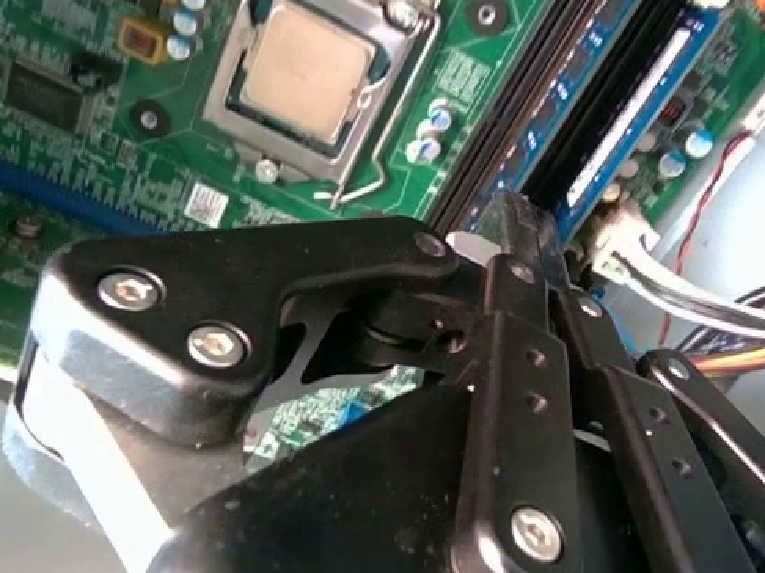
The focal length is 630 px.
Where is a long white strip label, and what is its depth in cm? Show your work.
Position in the image: (680, 38)
Edges: (567, 204), (687, 29)
Size in pixels = sqrt((687 - 567)^2 + (204 - 29)^2) = 212 px
True size: about 5.5 cm
Distance from the camera = focal length * true size / size in pixels = 630 * 5.5 / 212 = 16.3 cm
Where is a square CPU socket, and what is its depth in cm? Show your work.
Position in the image: (307, 65)
Edges: (253, 46), (356, 97)
Size in pixels = sqrt((356 - 253)^2 + (97 - 46)^2) = 115 px
True size: about 3.1 cm
Distance from the camera = focal length * true size / size in pixels = 630 * 3.1 / 115 = 17.0 cm
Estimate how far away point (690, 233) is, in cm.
19.9
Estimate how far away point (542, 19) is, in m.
0.170
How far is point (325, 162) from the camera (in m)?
0.188
